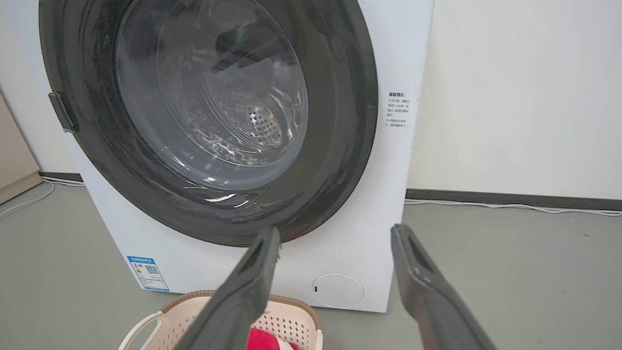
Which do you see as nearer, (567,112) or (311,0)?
(311,0)

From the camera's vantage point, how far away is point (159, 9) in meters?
0.39

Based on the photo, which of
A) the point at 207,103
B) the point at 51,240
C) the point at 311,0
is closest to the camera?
the point at 311,0

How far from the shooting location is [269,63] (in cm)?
40.3

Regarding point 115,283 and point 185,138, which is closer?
point 185,138

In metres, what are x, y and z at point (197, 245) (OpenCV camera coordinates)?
(-0.237, 0.150, 0.598)

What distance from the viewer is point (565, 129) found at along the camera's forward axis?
75.2 centimetres

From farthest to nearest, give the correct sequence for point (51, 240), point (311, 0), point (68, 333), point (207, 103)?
point (51, 240)
point (68, 333)
point (207, 103)
point (311, 0)

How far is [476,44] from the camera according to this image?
2.259 feet

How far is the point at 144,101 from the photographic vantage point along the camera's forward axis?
47.4 cm

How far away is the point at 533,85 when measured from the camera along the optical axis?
2.339 ft

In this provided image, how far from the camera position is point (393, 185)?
457 mm

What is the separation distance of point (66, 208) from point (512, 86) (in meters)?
1.61

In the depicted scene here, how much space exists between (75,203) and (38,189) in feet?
1.05

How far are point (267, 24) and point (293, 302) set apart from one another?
0.45m

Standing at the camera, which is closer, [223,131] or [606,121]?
[223,131]

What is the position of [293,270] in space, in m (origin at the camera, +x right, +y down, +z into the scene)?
(-0.035, 0.206, 0.595)

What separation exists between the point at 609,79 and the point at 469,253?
23.32 inches

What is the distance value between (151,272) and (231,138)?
0.43 meters

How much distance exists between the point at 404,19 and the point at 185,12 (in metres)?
0.29

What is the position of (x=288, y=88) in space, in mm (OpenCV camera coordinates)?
(-31, -122, 410)

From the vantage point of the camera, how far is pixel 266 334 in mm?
525

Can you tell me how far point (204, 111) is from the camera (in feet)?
1.56
